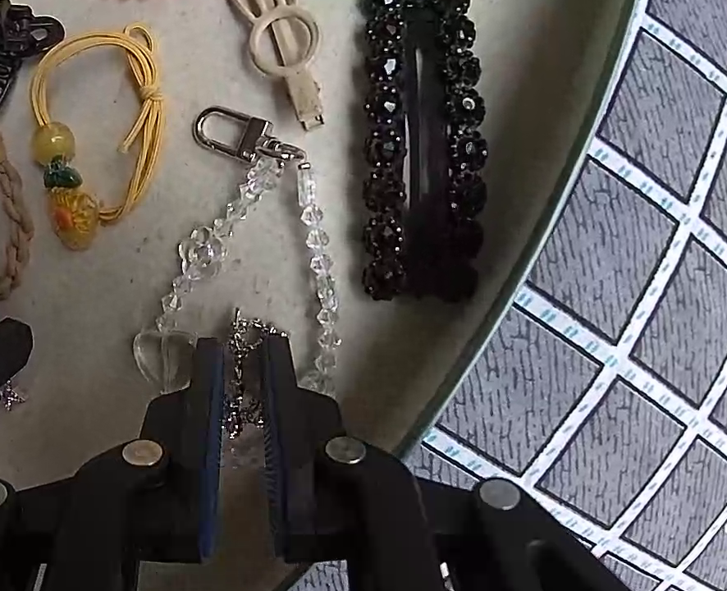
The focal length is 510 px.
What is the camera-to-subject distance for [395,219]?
0.12 m

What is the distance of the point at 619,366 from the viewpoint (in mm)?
126

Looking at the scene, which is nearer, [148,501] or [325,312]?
[148,501]

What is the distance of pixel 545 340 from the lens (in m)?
0.13

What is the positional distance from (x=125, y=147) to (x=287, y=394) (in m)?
0.07

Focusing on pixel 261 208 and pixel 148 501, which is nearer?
pixel 148 501

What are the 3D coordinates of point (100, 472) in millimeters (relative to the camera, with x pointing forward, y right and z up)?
(68, -39, -29)

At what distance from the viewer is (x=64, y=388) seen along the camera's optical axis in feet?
0.46

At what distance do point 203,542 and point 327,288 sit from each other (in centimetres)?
6.8

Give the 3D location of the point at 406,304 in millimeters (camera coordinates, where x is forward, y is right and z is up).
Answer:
(125, 11, -2)

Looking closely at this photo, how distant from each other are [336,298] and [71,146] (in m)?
0.09

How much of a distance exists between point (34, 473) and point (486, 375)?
0.15m

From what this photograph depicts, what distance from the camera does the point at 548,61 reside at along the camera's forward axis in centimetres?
11.4

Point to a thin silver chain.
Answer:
(236, 388)

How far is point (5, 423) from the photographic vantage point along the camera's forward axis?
0.474ft

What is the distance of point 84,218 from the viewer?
122 mm

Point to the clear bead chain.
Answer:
(317, 243)

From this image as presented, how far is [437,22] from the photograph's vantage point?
0.366ft
